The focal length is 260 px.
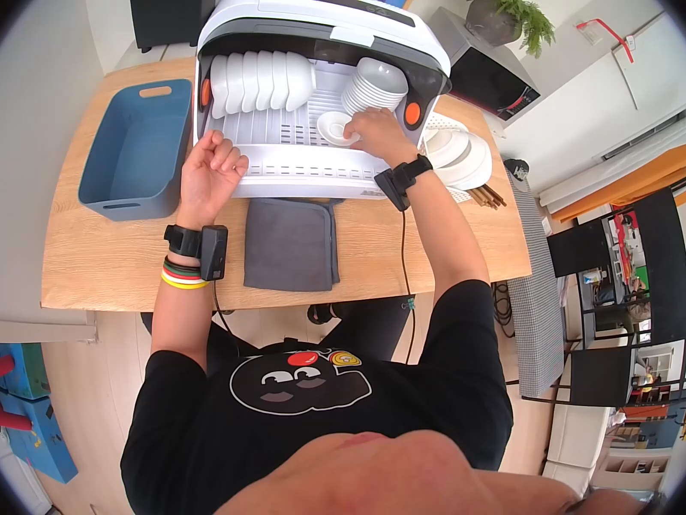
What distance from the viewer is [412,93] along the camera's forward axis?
0.41 meters

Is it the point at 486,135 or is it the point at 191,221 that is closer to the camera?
the point at 191,221

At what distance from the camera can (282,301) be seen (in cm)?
40.1

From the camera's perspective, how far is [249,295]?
38.1cm

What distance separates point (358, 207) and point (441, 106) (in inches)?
20.96

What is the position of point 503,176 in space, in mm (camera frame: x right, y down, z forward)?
(500, -252, 684)

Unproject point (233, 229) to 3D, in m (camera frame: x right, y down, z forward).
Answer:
(-0.173, -0.045, 0.391)

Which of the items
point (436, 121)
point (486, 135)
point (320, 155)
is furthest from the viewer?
point (486, 135)

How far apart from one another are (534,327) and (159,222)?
67.98 inches

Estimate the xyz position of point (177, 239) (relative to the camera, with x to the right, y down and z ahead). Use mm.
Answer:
(-209, -23, 285)

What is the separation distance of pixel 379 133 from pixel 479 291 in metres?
0.26

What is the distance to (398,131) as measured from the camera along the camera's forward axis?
0.36 metres

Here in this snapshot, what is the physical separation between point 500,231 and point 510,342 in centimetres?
161.9

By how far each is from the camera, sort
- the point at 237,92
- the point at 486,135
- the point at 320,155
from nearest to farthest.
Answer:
the point at 237,92 < the point at 320,155 < the point at 486,135

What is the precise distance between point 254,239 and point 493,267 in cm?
53.5

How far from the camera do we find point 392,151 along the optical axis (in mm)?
358

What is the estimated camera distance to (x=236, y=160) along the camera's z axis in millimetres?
305

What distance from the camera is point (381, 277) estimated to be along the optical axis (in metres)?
0.46

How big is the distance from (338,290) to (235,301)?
166 millimetres

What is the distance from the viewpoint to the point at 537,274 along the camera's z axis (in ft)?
4.06

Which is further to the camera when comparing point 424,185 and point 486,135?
point 486,135

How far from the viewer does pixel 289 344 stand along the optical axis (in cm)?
45.7
